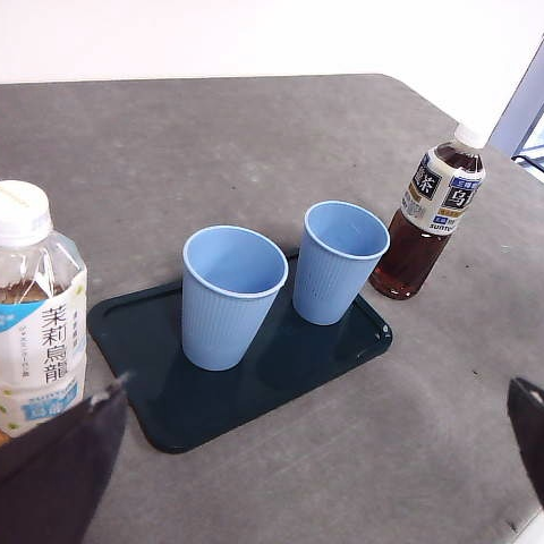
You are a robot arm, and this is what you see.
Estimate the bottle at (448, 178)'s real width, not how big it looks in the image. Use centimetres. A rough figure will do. 6cm.
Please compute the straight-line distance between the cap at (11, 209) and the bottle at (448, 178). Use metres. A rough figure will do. 0.38m.
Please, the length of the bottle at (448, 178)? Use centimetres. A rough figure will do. 20cm.
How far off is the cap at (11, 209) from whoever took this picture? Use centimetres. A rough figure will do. 24cm.
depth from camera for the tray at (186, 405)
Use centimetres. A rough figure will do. 42cm.
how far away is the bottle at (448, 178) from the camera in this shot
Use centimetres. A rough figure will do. 50cm.
